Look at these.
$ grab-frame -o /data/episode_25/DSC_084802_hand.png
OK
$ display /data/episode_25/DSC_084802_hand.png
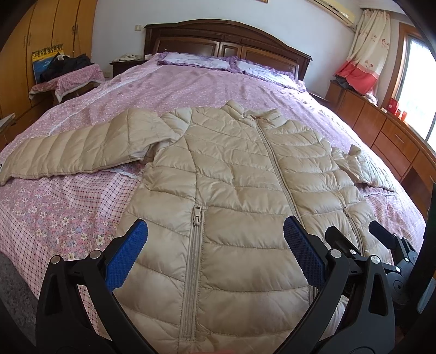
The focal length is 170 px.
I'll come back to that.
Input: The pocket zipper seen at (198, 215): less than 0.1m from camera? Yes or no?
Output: No
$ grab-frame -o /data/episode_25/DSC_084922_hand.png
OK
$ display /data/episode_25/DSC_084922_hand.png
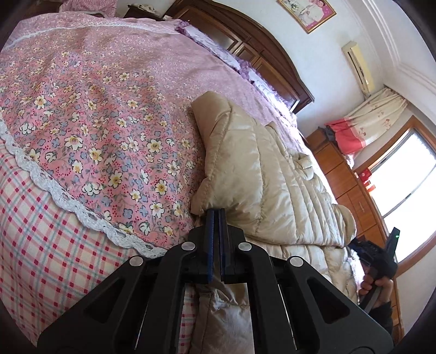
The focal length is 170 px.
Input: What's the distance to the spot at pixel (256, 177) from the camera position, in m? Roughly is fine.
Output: Around 0.15m
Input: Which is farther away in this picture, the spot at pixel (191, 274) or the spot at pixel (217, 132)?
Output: The spot at pixel (217, 132)
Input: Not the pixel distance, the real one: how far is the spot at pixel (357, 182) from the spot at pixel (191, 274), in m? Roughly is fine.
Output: Around 2.15m
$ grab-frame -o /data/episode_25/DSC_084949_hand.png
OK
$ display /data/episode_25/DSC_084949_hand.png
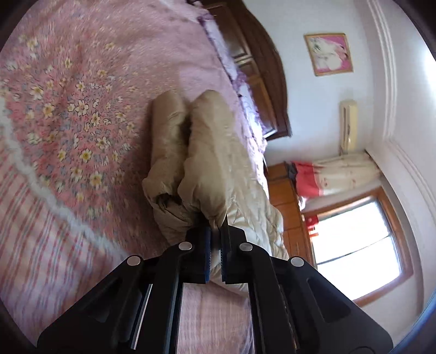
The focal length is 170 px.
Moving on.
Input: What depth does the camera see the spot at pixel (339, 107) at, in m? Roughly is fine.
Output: Around 1.75m
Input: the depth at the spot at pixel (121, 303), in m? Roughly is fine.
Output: Around 0.04m
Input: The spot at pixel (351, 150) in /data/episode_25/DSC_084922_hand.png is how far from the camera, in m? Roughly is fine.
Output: Around 1.70m
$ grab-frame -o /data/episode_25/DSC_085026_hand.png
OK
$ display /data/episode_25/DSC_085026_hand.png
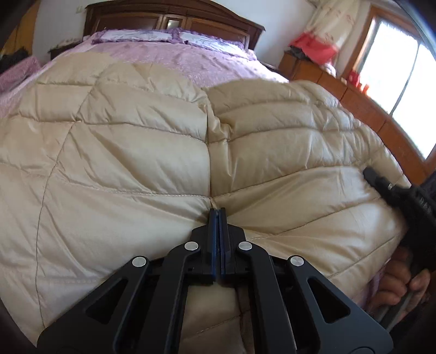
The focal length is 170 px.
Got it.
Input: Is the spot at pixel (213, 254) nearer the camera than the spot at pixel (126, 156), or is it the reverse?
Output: The spot at pixel (213, 254)
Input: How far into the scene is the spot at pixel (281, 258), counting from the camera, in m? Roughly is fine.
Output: Around 0.07m
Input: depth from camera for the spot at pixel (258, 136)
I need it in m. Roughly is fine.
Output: Around 0.13m
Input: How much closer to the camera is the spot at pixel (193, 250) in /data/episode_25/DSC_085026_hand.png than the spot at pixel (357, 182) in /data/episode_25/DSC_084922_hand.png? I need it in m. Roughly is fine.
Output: 1.35m
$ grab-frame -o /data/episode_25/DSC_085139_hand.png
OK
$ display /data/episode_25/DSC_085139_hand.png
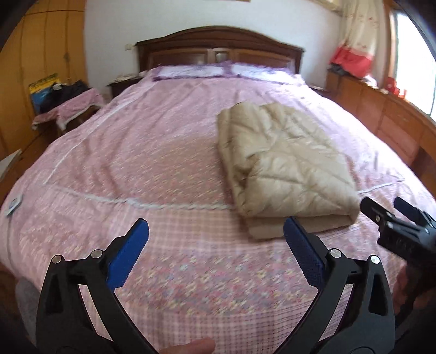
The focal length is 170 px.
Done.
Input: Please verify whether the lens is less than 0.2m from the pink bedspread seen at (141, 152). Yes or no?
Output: No
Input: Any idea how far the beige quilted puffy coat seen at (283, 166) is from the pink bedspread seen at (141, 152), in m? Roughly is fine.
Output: Around 0.32m
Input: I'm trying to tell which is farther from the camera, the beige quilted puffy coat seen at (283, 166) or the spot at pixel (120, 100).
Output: The spot at pixel (120, 100)
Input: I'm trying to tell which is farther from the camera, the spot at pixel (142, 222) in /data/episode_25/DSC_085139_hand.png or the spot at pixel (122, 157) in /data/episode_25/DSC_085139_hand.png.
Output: The spot at pixel (122, 157) in /data/episode_25/DSC_085139_hand.png
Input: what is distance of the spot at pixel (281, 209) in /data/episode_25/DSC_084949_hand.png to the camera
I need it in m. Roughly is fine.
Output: Around 2.04m
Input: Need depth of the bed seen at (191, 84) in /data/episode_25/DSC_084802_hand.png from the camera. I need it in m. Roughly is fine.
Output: Around 0.68m
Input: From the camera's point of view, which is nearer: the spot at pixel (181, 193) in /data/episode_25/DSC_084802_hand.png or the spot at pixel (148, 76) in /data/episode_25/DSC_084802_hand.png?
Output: The spot at pixel (181, 193) in /data/episode_25/DSC_084802_hand.png
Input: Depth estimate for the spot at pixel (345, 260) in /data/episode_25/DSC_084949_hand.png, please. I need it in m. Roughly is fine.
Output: Around 1.66m
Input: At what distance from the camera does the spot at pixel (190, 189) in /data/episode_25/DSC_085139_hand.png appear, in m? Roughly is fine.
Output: Around 0.28m
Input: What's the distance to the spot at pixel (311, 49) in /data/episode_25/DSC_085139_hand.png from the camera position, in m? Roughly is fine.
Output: Around 1.49m
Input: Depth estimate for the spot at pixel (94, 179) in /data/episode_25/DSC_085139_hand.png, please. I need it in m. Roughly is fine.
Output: Around 0.29m
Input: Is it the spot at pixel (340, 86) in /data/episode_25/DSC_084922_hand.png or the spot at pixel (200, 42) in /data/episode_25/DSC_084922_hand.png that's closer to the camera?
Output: The spot at pixel (200, 42) in /data/episode_25/DSC_084922_hand.png
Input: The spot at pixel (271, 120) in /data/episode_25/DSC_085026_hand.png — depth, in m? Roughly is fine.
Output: Around 0.13m
